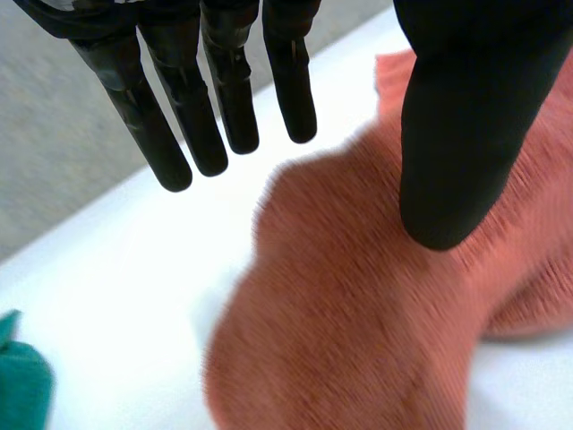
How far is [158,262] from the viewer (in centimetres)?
33.8

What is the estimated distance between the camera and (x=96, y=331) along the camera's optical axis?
29.4 cm

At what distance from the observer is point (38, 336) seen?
33.0cm

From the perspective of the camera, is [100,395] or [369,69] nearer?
[100,395]

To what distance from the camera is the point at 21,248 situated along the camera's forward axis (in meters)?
0.600

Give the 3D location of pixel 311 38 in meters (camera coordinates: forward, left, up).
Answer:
(0.760, -0.052, 0.391)

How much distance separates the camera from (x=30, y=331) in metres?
0.342

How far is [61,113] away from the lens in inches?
22.51

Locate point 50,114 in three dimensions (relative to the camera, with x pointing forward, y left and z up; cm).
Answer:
(56.5, 38.4, 16.8)

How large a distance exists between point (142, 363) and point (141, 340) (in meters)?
0.023

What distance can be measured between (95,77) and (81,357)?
1.594 feet

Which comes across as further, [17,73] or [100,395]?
[17,73]

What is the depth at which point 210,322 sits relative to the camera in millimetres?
240

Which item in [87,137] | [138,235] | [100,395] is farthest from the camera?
[87,137]

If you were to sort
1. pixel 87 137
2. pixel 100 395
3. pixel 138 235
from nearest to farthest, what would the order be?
pixel 100 395, pixel 138 235, pixel 87 137

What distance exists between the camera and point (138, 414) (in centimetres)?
20.6

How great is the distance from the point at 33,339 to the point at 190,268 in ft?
0.562

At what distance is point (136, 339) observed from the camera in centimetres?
26.1

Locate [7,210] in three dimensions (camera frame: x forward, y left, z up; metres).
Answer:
(0.576, 0.462, 0.013)

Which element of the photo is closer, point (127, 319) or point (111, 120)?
point (127, 319)

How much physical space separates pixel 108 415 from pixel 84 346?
8.9 cm

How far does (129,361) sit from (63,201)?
481 millimetres

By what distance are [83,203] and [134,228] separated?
0.269m
